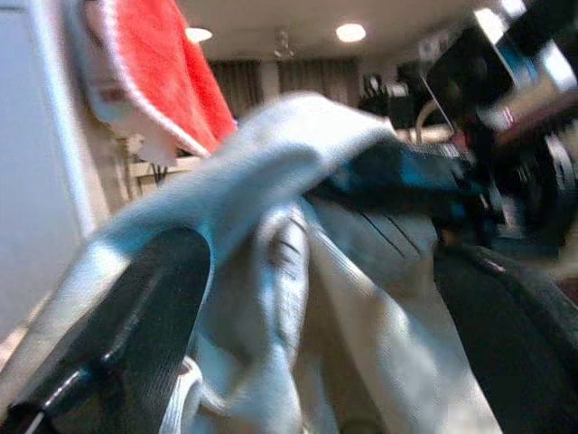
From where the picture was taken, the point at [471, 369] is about eighty-seven millimetres away.
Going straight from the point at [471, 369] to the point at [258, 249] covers sixty-one millimetres.
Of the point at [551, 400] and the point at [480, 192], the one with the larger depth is the point at [480, 192].
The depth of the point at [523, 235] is one hundred thirty-five millimetres.
